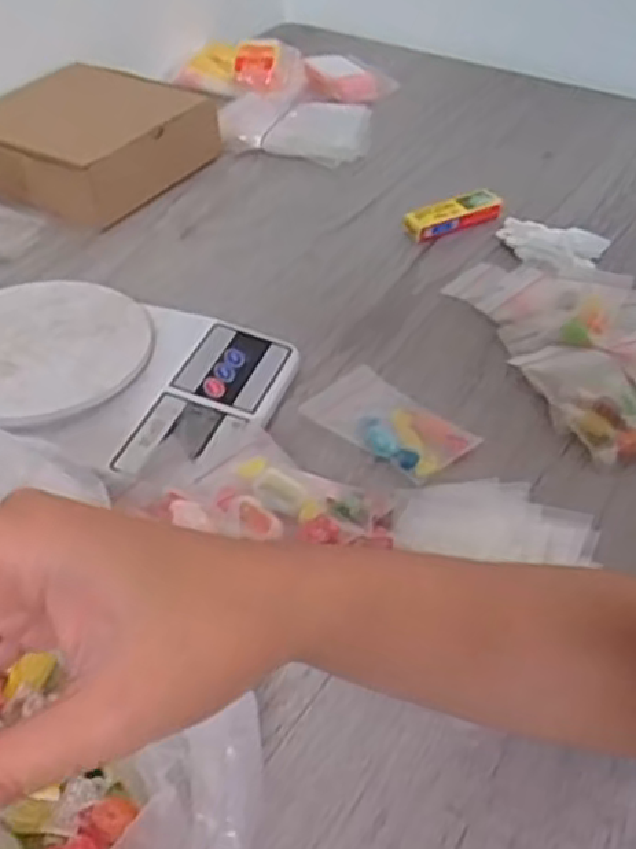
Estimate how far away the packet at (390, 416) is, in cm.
52.5
